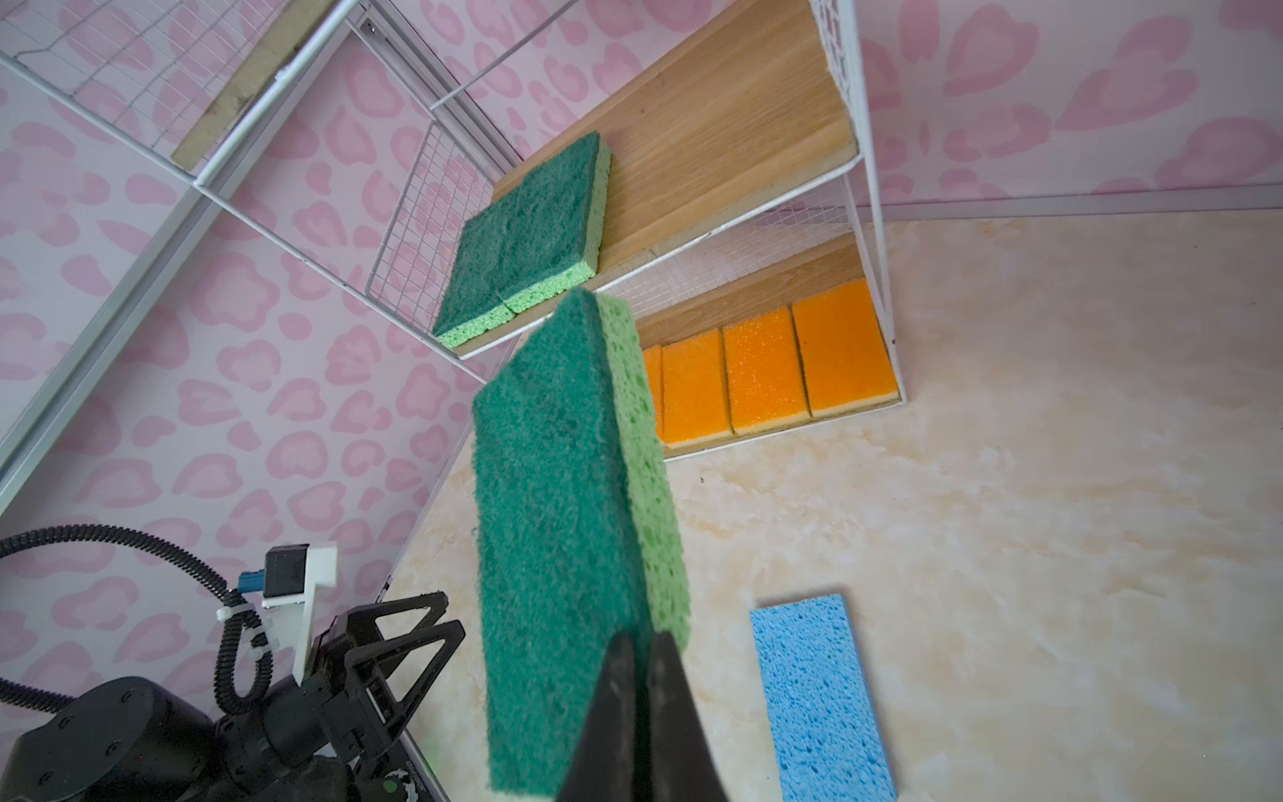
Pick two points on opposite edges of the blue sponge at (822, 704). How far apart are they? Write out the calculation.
Actual size ≈ 7.3 cm
Endpoints: (769, 715), (868, 696)
Size in pixels = √((868 - 769)² + (715 - 696)²) = 101 px
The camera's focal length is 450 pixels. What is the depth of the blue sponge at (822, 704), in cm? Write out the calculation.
Depth = focal length · actual size / size in pixels = 450 · 7.3 / 101 = 32.5 cm
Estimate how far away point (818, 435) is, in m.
0.421
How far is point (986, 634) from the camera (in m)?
0.305
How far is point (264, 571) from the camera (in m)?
0.333
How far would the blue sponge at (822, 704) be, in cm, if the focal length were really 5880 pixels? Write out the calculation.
Depth = focal length · actual size / size in pixels = 5880 · 7.3 / 101 = 425.0 cm
